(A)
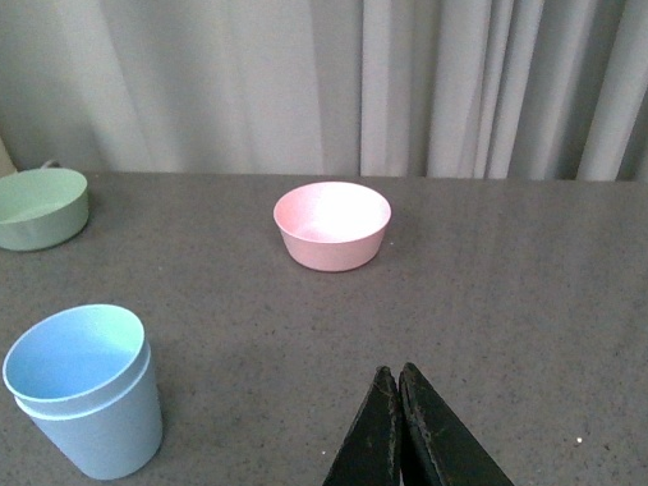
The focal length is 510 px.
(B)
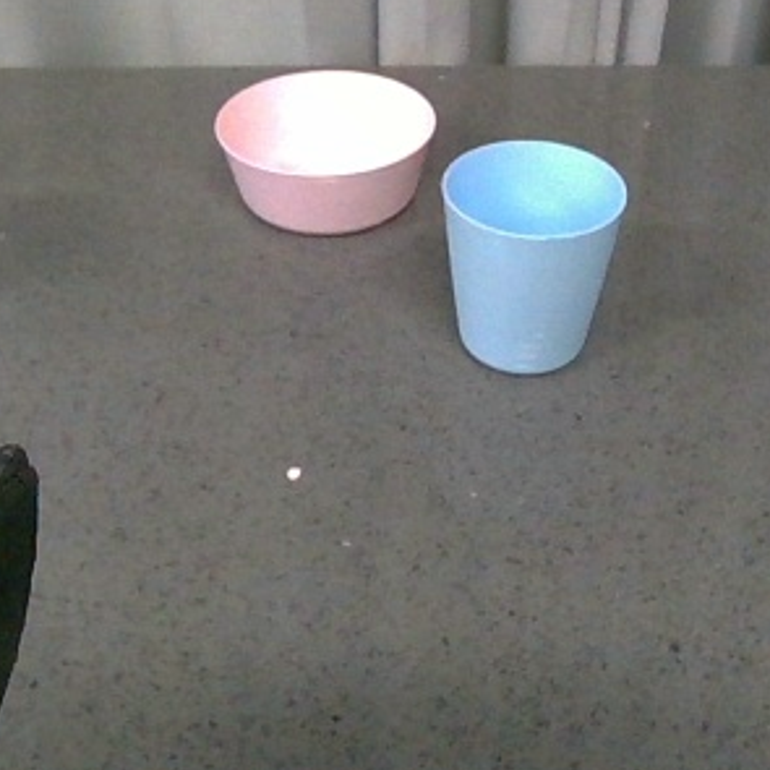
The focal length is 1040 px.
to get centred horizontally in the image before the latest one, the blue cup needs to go right.
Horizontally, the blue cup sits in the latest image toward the right.
